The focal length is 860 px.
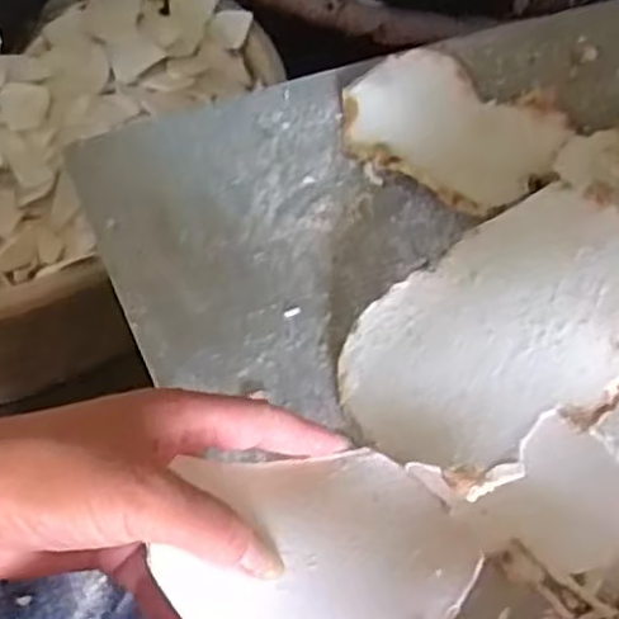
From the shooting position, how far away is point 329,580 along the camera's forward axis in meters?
0.30

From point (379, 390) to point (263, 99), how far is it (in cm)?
21.4

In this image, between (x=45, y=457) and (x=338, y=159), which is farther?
(x=338, y=159)

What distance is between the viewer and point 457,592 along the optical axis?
30.4cm

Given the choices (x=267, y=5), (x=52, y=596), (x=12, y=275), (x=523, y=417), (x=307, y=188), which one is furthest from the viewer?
(x=267, y=5)

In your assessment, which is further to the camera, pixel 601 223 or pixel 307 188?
pixel 307 188

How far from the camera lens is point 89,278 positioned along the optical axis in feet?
2.56

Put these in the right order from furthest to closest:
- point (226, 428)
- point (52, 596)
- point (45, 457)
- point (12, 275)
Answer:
1. point (12, 275)
2. point (52, 596)
3. point (226, 428)
4. point (45, 457)

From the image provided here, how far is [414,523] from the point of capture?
326 mm

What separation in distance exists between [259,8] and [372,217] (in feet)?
2.03

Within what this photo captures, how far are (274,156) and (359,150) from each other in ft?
0.16

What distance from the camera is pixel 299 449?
336mm

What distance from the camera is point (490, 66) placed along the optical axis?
21.96 inches

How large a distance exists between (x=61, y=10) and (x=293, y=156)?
627mm

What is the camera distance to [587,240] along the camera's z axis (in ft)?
1.30

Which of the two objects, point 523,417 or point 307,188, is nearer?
point 523,417

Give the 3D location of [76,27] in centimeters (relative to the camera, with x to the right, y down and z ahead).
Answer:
(-27.1, -32.7, 100.0)

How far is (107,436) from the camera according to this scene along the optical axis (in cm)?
27.3

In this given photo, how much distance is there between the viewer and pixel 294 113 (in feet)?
1.74

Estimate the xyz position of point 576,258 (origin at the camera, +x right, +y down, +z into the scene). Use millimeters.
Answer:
(119, -22, 396)

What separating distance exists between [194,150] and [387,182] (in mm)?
114

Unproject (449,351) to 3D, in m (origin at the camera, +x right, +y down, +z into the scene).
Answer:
(0.064, 0.020, 0.400)

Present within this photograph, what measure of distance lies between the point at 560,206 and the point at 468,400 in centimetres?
10.9
